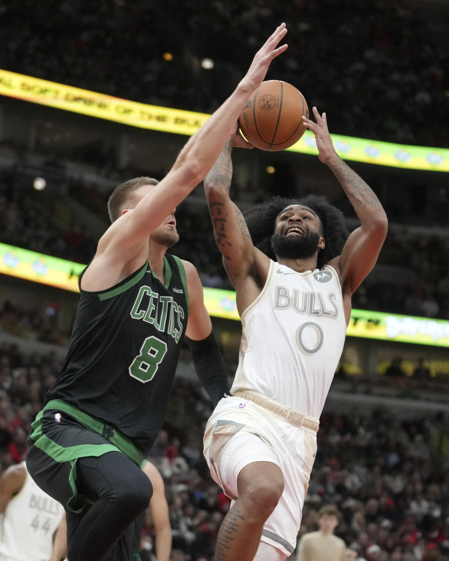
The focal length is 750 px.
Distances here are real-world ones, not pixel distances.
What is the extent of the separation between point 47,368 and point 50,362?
41.8 inches

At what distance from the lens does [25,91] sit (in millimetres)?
23672

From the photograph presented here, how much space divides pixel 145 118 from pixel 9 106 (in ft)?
15.7

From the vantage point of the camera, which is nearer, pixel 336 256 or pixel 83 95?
pixel 336 256

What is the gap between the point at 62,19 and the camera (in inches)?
1083

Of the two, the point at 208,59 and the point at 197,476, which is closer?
the point at 197,476

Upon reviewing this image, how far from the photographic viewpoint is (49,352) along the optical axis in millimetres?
19984

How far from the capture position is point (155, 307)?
3797 mm

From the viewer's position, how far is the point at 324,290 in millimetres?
4539

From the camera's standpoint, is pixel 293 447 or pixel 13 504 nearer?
pixel 293 447

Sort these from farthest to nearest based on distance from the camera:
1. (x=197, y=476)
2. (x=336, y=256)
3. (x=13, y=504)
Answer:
(x=197, y=476)
(x=13, y=504)
(x=336, y=256)

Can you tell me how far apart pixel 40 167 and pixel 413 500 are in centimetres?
1466

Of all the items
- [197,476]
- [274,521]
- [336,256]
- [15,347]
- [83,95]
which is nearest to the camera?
[274,521]

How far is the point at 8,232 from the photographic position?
21312 mm

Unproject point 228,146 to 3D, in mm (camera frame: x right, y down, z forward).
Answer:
(22, -855, 4777)

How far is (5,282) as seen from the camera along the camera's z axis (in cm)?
2388

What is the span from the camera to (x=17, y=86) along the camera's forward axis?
77.4 feet

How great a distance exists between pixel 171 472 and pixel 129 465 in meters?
11.9

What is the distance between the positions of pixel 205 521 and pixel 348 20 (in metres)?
22.8

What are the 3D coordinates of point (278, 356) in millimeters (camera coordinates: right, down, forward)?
(303, 433, 4238)

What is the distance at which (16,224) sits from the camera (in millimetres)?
21859

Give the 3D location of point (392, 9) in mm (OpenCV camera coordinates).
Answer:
(6755, -10939, 30172)

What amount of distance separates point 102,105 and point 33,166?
3309 millimetres
